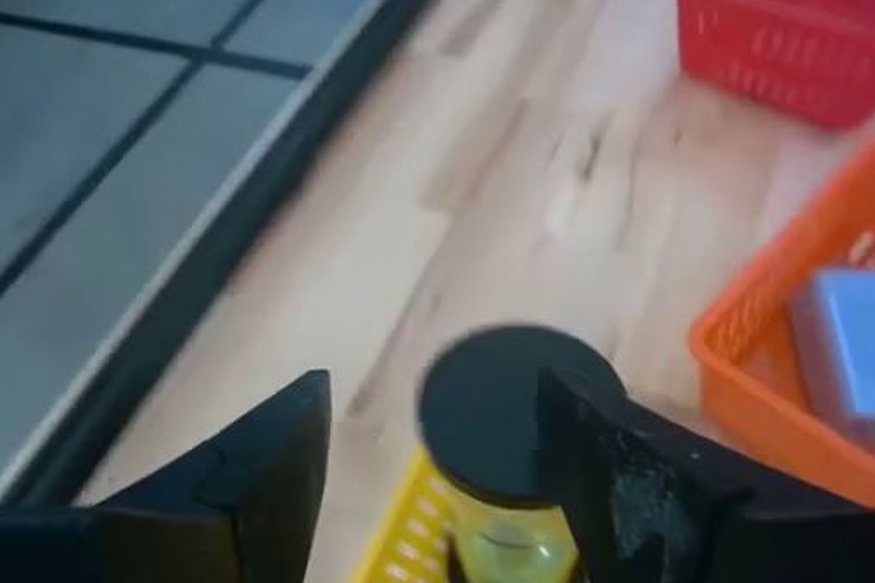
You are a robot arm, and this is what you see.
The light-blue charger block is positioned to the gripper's right.
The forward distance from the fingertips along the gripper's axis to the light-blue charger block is 3.1 inches.
